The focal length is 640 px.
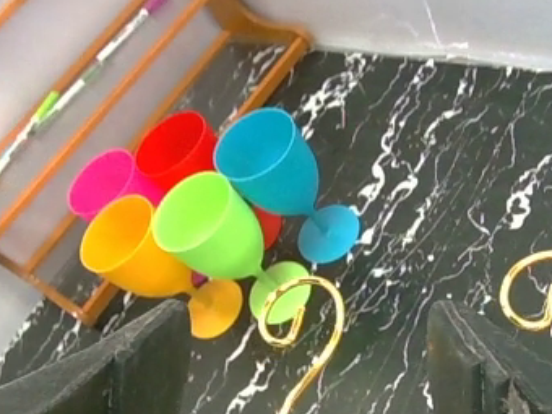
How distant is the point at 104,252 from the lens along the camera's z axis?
2.102 ft

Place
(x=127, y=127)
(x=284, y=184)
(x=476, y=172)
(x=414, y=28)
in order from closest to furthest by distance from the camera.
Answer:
(x=284, y=184)
(x=476, y=172)
(x=414, y=28)
(x=127, y=127)

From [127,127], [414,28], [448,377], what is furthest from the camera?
[127,127]

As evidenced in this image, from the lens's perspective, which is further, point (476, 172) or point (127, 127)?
point (127, 127)

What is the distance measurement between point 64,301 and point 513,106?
577mm

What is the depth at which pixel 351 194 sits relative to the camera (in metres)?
0.724

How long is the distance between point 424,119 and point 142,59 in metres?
0.362

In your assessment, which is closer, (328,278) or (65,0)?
(328,278)

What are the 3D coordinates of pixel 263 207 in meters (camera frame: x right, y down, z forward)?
(-0.010, 0.001, 0.608)

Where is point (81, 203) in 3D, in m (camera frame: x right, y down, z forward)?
(-0.195, -0.002, 0.674)

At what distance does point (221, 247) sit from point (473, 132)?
0.312 meters

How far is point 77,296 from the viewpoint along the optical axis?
844 millimetres

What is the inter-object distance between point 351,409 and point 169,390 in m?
0.469

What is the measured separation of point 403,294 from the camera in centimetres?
61.6

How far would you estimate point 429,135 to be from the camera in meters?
0.716

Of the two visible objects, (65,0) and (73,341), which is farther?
(65,0)

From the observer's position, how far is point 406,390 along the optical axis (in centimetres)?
55.9

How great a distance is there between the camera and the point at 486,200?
2.067 feet

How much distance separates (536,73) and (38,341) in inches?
27.25

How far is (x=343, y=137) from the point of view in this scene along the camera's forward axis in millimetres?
782

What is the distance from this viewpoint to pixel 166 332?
137mm

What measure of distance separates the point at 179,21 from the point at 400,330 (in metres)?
0.483

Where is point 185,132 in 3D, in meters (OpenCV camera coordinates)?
(-0.092, -0.077, 0.682)
